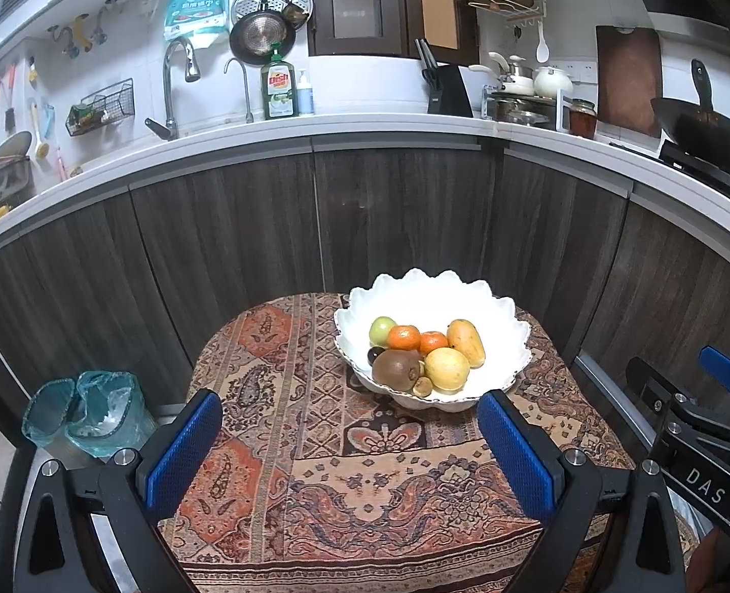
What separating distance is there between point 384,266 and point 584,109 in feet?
2.84

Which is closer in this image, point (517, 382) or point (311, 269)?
point (517, 382)

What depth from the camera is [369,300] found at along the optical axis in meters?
0.51

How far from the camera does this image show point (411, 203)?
2.247ft

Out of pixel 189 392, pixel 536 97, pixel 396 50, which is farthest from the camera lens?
pixel 396 50

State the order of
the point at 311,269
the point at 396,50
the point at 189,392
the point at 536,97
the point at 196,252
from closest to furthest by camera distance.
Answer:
the point at 189,392 → the point at 196,252 → the point at 311,269 → the point at 536,97 → the point at 396,50

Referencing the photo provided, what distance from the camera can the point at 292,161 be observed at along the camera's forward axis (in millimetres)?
566

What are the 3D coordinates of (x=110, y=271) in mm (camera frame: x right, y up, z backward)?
(-594, 63, -549)

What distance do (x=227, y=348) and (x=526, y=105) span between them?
124.1cm

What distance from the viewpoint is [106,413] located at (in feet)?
2.11

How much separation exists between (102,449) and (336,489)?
0.72 metres

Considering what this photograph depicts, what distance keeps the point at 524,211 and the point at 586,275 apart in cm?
21.1

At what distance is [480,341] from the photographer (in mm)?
430

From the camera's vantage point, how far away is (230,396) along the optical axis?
39.0cm

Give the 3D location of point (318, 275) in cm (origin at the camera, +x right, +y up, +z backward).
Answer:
(-10.8, 4.8, -72.0)

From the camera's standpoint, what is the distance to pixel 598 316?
462 mm

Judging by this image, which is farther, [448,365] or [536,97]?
[536,97]

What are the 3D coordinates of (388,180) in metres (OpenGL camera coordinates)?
(0.053, 0.251, -0.642)

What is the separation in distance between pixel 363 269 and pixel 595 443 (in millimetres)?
605

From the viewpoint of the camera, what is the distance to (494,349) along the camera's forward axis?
0.44 metres

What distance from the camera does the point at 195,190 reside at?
0.54 meters

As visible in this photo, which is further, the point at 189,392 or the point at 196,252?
the point at 196,252

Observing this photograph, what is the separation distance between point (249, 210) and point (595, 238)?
2.206 feet
